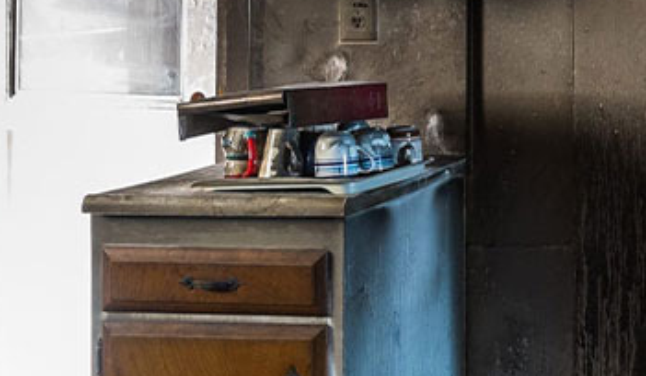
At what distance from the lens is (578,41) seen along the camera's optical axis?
4195mm

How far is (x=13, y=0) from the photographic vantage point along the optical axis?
5.39 metres

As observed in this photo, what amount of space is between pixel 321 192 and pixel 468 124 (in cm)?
105

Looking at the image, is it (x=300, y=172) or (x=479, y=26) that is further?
(x=479, y=26)

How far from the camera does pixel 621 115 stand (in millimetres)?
4195

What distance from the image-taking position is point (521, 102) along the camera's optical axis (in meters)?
4.22

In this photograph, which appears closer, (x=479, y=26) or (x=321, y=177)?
(x=321, y=177)

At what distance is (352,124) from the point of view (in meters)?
3.56

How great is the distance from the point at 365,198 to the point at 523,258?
41.0 inches

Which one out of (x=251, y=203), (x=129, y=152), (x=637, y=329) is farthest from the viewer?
(x=129, y=152)

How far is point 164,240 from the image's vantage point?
321 cm

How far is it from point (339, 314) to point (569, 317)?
1.18 meters

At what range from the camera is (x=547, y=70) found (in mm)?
4206

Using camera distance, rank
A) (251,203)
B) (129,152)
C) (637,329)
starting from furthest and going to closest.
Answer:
(129,152) > (637,329) > (251,203)

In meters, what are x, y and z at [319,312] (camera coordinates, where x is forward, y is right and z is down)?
(3.19, -0.01, 0.22)

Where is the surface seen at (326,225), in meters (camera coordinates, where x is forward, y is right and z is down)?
(3.19, 0.01, 0.07)

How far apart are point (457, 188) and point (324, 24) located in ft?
1.63

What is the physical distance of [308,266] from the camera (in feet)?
10.4

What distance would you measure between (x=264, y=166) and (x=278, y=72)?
896 millimetres

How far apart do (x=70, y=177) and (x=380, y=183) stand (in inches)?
93.8

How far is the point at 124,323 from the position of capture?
3.21 metres

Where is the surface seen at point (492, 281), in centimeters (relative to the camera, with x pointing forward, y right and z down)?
(424, 40, 22)

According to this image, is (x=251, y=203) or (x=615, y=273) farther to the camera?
(x=615, y=273)
